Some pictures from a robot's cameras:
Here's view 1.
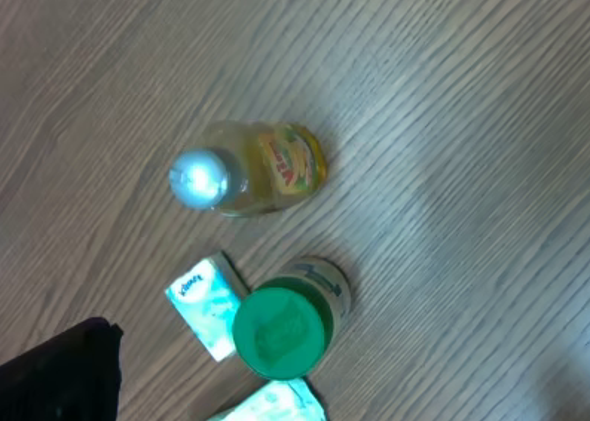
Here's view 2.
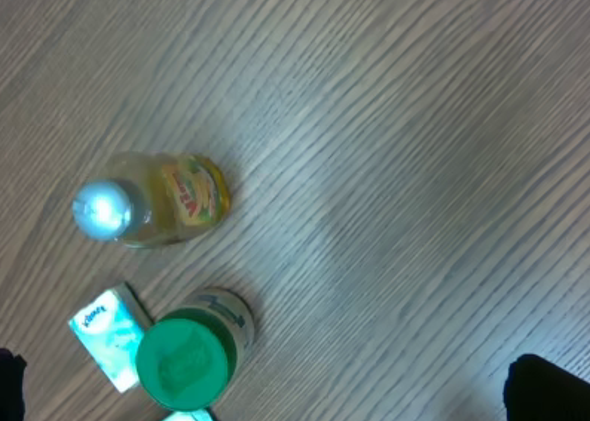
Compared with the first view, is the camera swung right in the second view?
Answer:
yes
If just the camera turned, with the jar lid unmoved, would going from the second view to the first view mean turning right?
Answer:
no
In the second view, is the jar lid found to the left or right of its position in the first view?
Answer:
left
